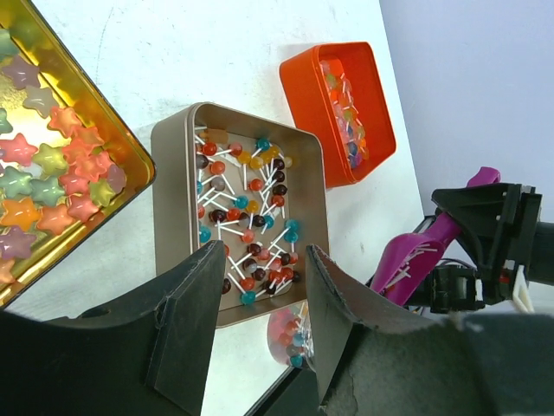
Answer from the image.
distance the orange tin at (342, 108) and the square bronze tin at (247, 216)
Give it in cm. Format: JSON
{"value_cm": 28.4}
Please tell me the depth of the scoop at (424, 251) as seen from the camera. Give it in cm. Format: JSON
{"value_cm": 36.8}
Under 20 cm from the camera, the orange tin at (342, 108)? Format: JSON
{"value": false}
